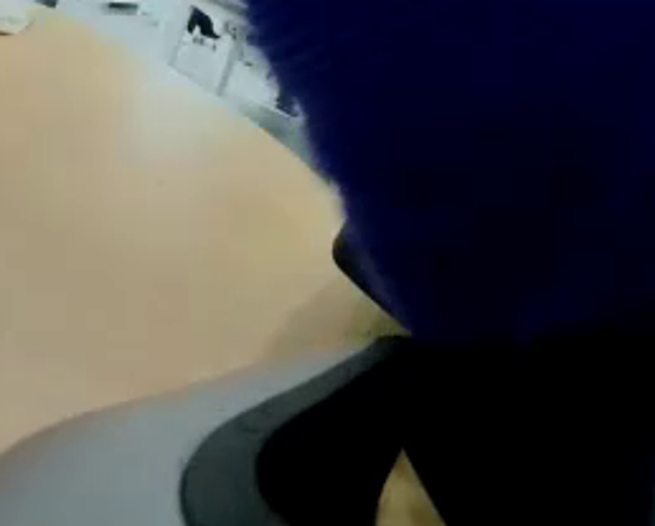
Q1. What is the distance between the camera and pixel (x=313, y=296) (cm)? Digits only.
A1. 21.6

Q2. Which of pixel (x=69, y=62) and pixel (x=255, y=301) is at the greater distance from the camera?
A2. pixel (x=69, y=62)

Q3. How far does pixel (x=199, y=115) lie from the point of view of this shot (cm)? Digits only.
A3. 34.7

Q4. Let me know whether pixel (x=158, y=125) is farther from the camera than 14 cm.
A4. yes

Q5. Checking: how far is pixel (x=199, y=115) from pixel (x=234, y=318) (cm)? Digits only.
A5. 24.6

Q6. Estimate how far from the lens pixel (x=283, y=232) is. Answer in cm. Digits only.
A6. 25.4

Q7. What depth would a depth sensor at the camera report for pixel (x=234, y=318) (cm)? Digits only.
A7. 18.2

